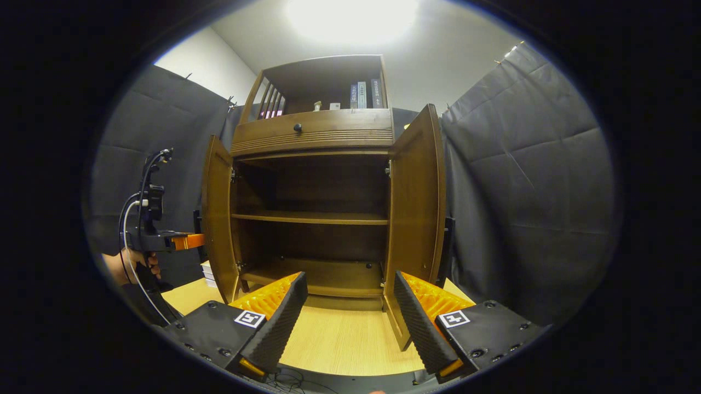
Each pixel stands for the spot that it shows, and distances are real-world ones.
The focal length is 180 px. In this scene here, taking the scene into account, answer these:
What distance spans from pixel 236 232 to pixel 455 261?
1203 millimetres

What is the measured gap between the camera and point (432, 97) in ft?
4.23

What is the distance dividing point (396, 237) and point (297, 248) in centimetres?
66.7

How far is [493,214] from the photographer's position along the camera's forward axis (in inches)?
27.49

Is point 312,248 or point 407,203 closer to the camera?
point 407,203

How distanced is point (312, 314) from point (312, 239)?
480mm

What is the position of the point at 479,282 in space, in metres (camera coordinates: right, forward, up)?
(0.728, 0.711, -0.524)

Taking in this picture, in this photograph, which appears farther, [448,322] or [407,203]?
[407,203]

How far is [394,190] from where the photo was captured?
0.46 metres

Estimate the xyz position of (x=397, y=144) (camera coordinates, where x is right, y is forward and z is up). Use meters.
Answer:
(0.107, 0.390, 0.154)

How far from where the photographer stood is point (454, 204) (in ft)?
3.37

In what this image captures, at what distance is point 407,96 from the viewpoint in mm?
1330

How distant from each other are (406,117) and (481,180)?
88.9cm

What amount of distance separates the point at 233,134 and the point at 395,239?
1.41 metres

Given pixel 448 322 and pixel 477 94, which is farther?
pixel 477 94

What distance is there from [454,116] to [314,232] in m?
1.32

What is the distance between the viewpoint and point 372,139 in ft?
1.50

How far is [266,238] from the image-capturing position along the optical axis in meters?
0.77

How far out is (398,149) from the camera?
0.38 meters

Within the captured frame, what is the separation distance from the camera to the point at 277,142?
481mm

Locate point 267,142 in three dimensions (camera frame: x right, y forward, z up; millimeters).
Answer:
(-266, 483, 210)

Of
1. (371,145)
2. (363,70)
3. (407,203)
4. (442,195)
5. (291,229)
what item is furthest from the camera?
(291,229)

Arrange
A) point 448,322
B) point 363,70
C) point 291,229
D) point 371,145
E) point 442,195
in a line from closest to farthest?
point 448,322 < point 442,195 < point 371,145 < point 363,70 < point 291,229
